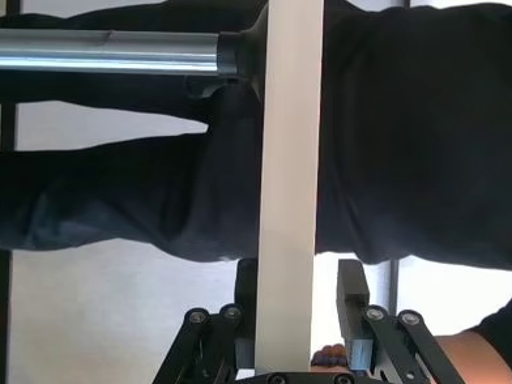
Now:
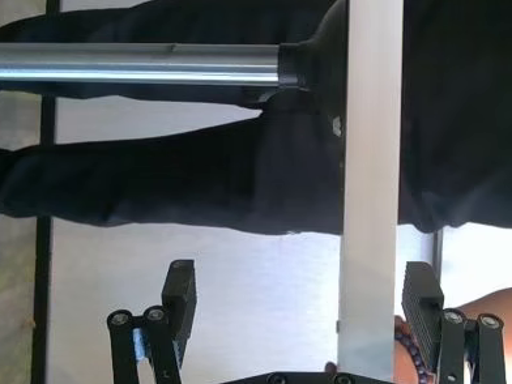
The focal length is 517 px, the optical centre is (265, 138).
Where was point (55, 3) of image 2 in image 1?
[15, 3]
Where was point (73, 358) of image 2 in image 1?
[35, 359]
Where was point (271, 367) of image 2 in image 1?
hidden
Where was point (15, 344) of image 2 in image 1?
out of view
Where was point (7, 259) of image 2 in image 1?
out of view
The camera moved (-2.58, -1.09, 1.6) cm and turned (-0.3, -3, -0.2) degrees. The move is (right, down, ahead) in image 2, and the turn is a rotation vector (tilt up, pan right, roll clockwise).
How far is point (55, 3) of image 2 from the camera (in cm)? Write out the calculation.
Match in image 1: (15, 3)
Lens distortion: small
With the camera's turn undone = (15, 3) rotated by (0.3, 3, 0.2) degrees = (48, 2)
Shift in x = 48 − 55 = -7 px, too small to triangulate
Depth by eye ≈ 130.5 cm
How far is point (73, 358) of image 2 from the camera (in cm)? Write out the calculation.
Match in image 1: (35, 359)
Lens distortion: small
With the camera's turn undone = (35, 359) rotated by (0.3, 3, 0.2) degrees = (66, 350)
Shift in y = 350 − 358 = -8 px, too small to triangulate
Depth by eye ≈ 131.2 cm
